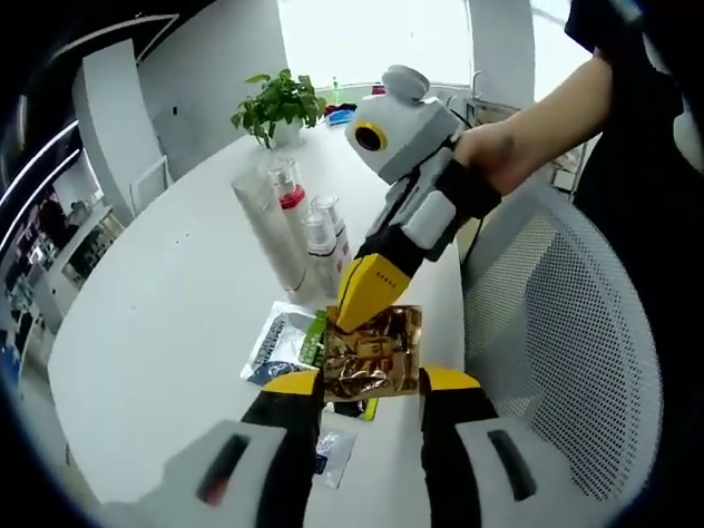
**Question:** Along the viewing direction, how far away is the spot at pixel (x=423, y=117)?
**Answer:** 13.2 centimetres

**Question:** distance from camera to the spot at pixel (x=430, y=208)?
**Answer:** 12.7 centimetres

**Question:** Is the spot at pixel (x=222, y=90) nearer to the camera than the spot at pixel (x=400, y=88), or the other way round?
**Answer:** the spot at pixel (x=400, y=88)

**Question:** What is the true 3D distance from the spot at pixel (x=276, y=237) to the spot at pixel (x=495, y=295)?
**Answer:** 25.9 centimetres

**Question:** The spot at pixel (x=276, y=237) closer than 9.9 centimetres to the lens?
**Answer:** no

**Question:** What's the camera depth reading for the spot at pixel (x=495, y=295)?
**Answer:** 24.6 centimetres

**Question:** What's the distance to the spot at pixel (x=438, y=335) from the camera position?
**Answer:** 25.4 centimetres

